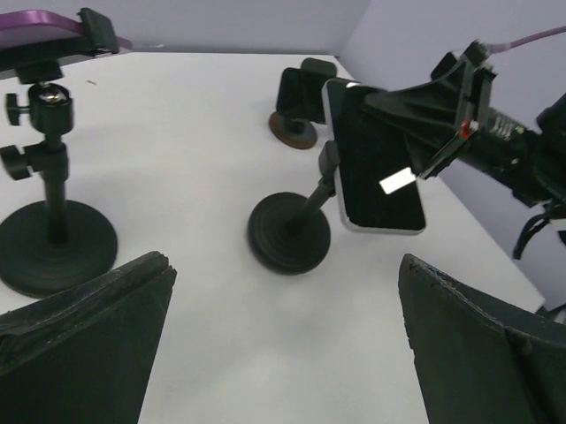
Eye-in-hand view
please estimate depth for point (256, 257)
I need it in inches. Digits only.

19.5

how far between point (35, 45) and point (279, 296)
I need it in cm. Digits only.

34.6

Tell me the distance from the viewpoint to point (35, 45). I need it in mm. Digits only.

236

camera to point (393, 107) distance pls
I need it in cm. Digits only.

32.8

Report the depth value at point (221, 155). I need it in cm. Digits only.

57.9

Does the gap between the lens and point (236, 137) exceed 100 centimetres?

no

